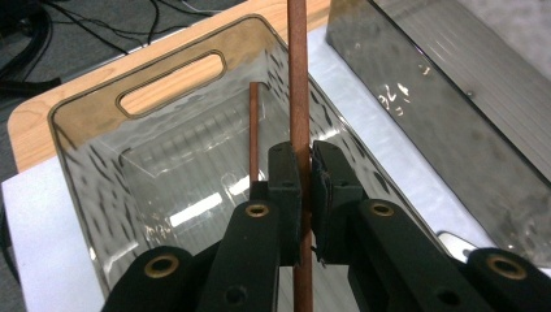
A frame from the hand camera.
In the comparison between the spot at pixel column 103, row 86 and the spot at pixel column 53, row 21, the closer to the camera is the spot at pixel column 103, row 86.
The spot at pixel column 265, row 130 sits 9.8 in from the camera.
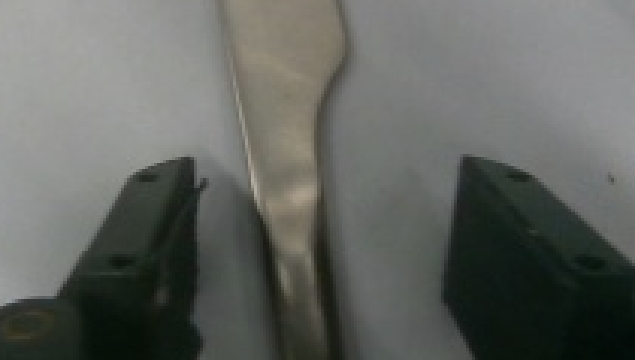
In the comparison between the spot at pixel column 476, row 116 and the spot at pixel column 479, row 261, the closer to the camera is the spot at pixel column 479, row 261.
The spot at pixel column 315, row 243 sits 4.3 in from the camera.
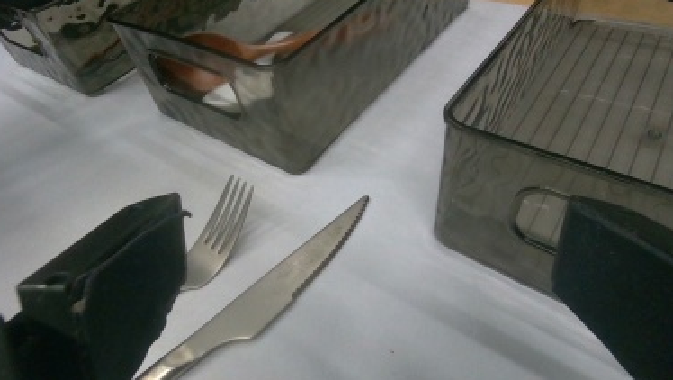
In the comparison between the spot at pixel column 591, row 238 and the spot at pixel column 637, row 31, the closer to the camera is the spot at pixel column 591, row 238.
The spot at pixel column 664, row 112 sits 9.4 in from the camera.
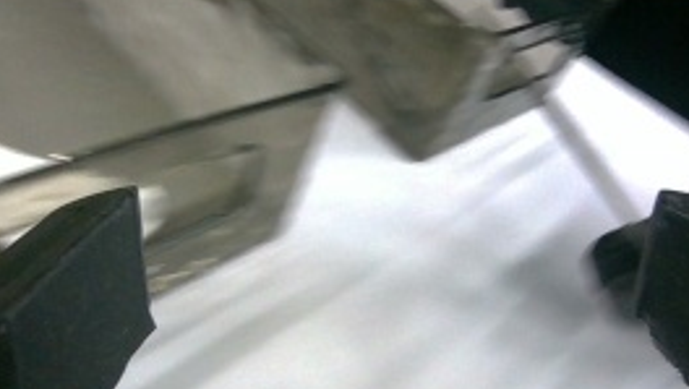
In the comparison between the spot at pixel column 528, row 126 and the spot at pixel column 327, row 338, the closer to the camera is the spot at pixel column 327, row 338.
The spot at pixel column 87, row 66 sits 10.3 in from the camera.
